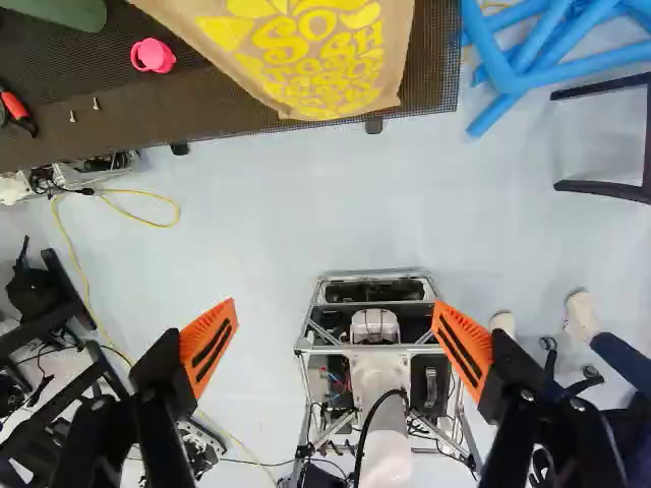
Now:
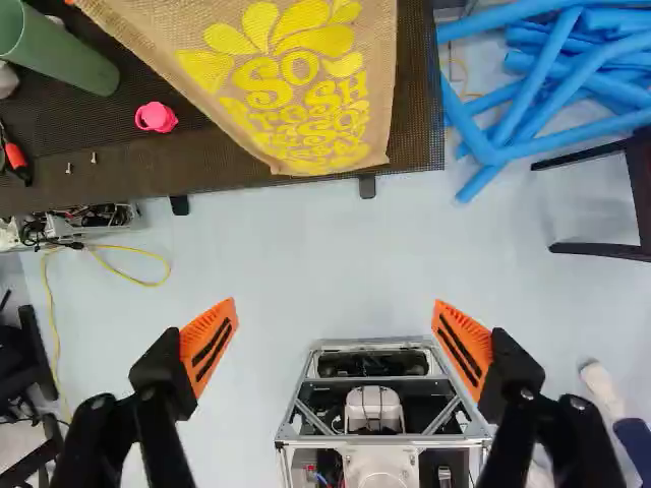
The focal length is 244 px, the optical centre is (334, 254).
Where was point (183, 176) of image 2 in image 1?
[188, 120]
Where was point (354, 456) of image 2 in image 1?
[358, 360]
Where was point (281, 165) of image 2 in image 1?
[289, 110]
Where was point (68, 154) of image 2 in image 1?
[69, 100]
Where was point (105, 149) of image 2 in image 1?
[105, 94]
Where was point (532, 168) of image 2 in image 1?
[552, 97]
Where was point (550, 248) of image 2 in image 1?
[556, 186]
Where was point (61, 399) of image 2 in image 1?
[99, 328]
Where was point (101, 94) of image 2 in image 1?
[89, 30]
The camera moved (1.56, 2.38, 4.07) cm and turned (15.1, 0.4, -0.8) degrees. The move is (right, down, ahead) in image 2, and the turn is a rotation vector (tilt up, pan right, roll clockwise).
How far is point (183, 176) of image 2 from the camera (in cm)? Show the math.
In image 1: (188, 120)
Lens distortion: small
Corrected for the turn = (188, 120) rotated by (-15.1, -0.4, 0.8) degrees = (202, 193)
Disparity in x = 202 - 183 = 19 px
Pixels from centre = 202 - 334 = -132 px
Depth = (focal length · move right - pixels from centre · move ahead) / disparity = (244 · 1.56 - (-132) · 4.07) / 19 = (380.64 - (-537.24)) / 19 = 917.88 / 19 = 48.3 cm
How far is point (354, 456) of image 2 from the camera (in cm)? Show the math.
In image 1: (358, 360)
Lens distortion: small
Corrected for the turn = (358, 360) rotated by (-15.1, -0.4, 0.8) degrees = (358, 449)
Disparity in y = 449 - 456 = -7 px, too small to triangulate
Depth by eye ≈ 58.5 cm
